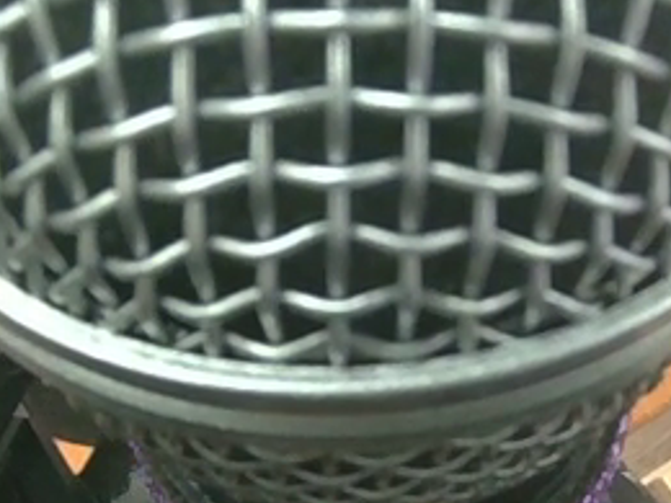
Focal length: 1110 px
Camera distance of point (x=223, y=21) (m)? It's about 0.052 m away.
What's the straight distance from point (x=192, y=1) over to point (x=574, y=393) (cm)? About 2.9 cm, straight-line.
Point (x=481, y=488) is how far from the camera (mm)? Depth: 69 mm.
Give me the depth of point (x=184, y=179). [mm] The depth is 55 mm.
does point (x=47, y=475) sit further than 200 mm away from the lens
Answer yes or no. Yes.
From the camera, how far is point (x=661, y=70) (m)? That's 0.055 m.
